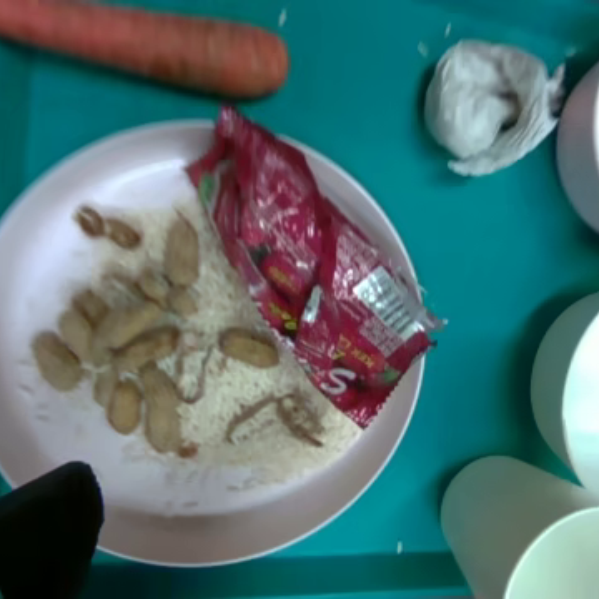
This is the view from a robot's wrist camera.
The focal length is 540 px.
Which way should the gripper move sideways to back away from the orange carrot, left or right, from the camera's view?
Right.
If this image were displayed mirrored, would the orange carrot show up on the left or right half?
Right.
